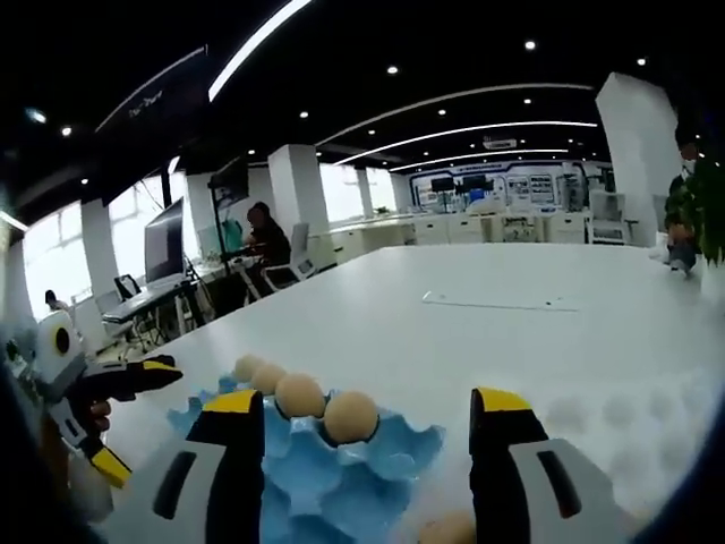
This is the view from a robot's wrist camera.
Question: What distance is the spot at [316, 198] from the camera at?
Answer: The distance between the lens and the spot at [316, 198] is 14.9 feet.

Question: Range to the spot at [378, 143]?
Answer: Measured from the camera, the spot at [378, 143] is 17.0 feet away.

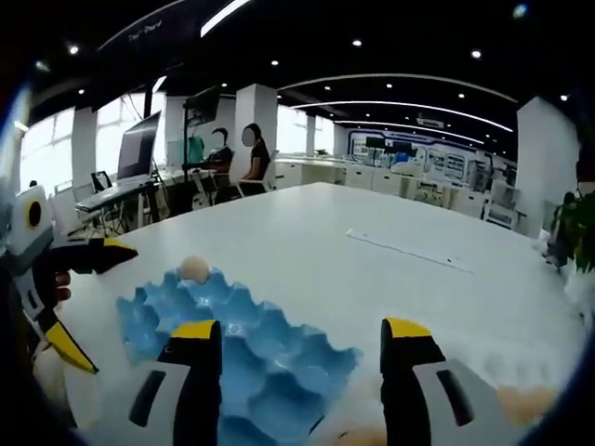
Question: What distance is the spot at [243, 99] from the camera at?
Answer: The distance between the lens and the spot at [243, 99] is 12.3 feet.

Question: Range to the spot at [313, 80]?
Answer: Measured from the camera, the spot at [313, 80] is 11.6 feet away.

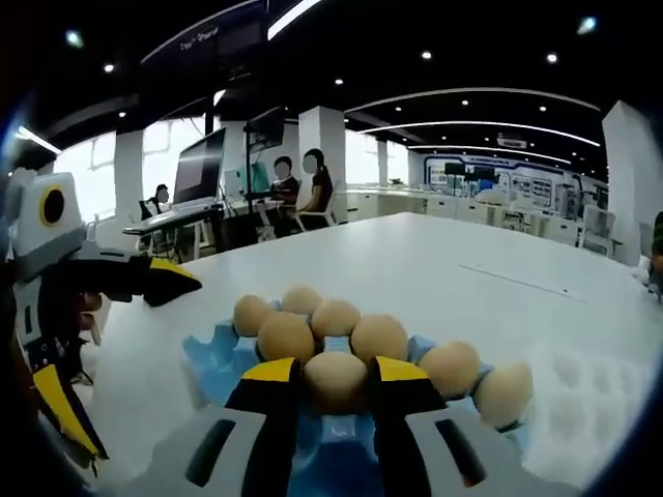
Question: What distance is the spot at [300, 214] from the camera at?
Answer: The distance between the lens and the spot at [300, 214] is 7.0 feet.

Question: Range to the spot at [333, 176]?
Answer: Measured from the camera, the spot at [333, 176] is 14.6 feet away.

